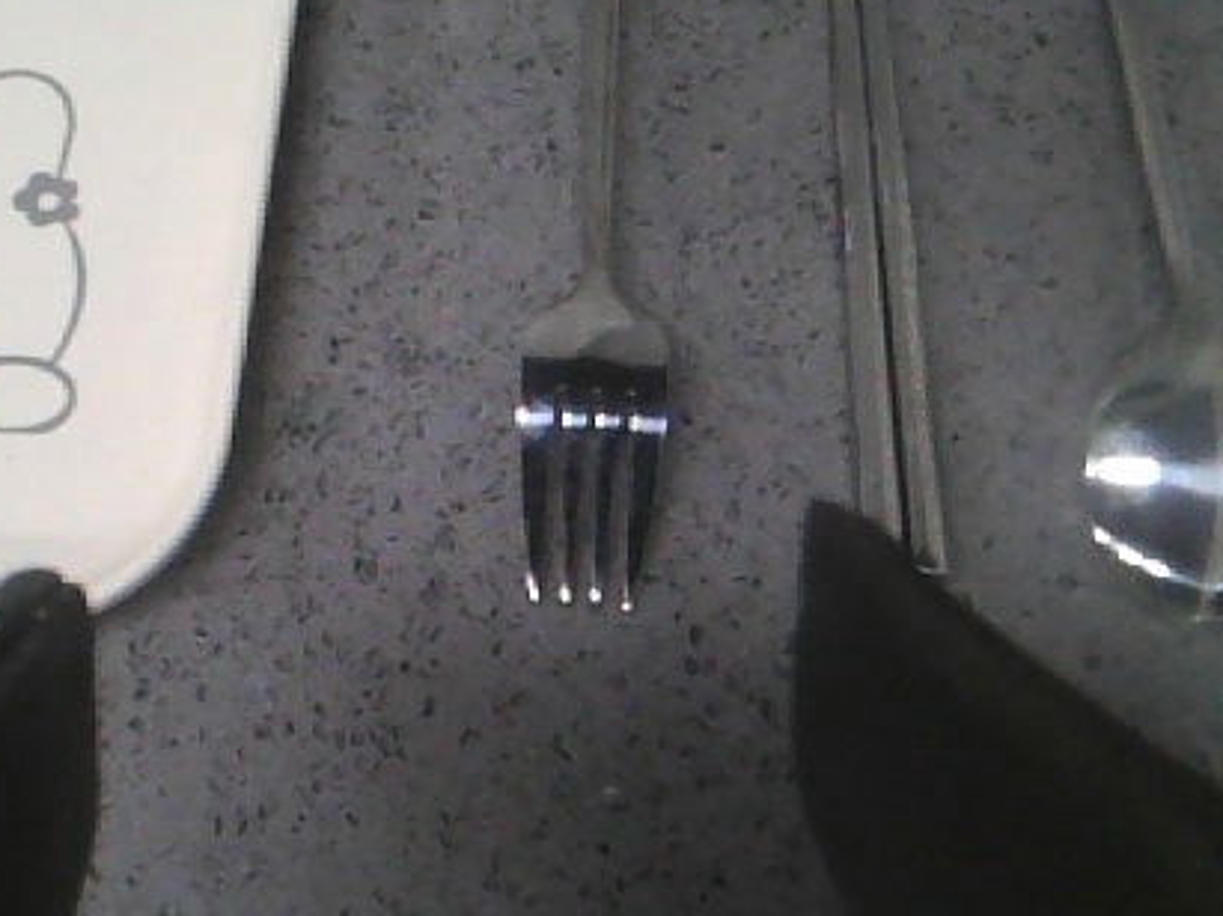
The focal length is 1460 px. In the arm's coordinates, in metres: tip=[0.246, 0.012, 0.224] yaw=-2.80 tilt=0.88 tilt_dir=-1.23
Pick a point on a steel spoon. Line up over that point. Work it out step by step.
Steel spoon: pixel (1203, 459)
Going straight down, the gripper lands at: (469, 866)
Gap right in the image: about 0.121 m
Gap up in the image: about 0.059 m
Image right, in the arm's axes = (cos(yaw), sin(yaw)) = (cos(-2.80), sin(-2.80)) = (-0.942, -0.335)
Image up, in the arm's axes = (-sin(yaw), cos(yaw)) = (0.335, -0.942)
Move = gap right * image right + gap up * image up = 0.121 * (-0.942, -0.335) + 0.059 * (0.335, -0.942) = (-0.094, -0.096) m
Goal = tip + move = (0.246, 0.012) + (-0.094, -0.096) = (0.152, -0.084) m
Length of the move = sqrt((-0.094)^2 + (-0.096)^2) = 0.134 m
Lined up already (within 0.02 m)? 0.134 >= 0.02, so no
